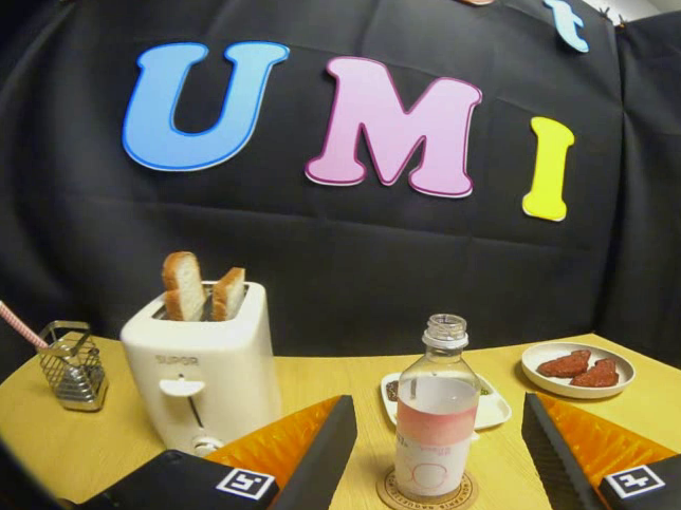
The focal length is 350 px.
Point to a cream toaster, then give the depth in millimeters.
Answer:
[200,372], 233 millimeters

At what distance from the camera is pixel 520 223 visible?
0.734 metres

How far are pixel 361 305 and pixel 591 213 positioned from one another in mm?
752

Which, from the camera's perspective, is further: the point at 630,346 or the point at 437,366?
the point at 630,346

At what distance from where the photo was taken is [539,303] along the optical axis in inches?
31.02

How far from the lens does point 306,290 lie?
2.021ft

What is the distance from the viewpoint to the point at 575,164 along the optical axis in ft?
2.535

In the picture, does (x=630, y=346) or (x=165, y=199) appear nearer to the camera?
(x=165, y=199)

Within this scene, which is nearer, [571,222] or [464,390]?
[464,390]

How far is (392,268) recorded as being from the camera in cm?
65.3

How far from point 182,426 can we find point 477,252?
66.4 cm

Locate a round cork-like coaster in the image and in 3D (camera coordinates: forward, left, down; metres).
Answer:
(426,496), at (0.214, -0.050, 0.230)

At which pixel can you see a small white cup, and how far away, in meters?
[491,405], 0.383 meters

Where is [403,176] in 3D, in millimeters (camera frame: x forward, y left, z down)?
(637, -114, -171)

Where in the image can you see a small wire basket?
[73,366]

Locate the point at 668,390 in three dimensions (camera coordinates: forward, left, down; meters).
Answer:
(0.348, -0.536, 0.282)

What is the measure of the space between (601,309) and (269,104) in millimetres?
1171

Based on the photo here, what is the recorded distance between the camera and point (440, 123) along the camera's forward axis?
2.100 feet

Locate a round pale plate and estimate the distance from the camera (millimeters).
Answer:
[576, 384], 396 millimeters

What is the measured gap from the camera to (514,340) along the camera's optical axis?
2.548ft

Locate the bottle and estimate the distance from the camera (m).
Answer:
[437,413], 0.199 m

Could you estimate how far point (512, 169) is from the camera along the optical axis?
27.84 inches

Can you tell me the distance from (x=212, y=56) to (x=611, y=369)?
965mm
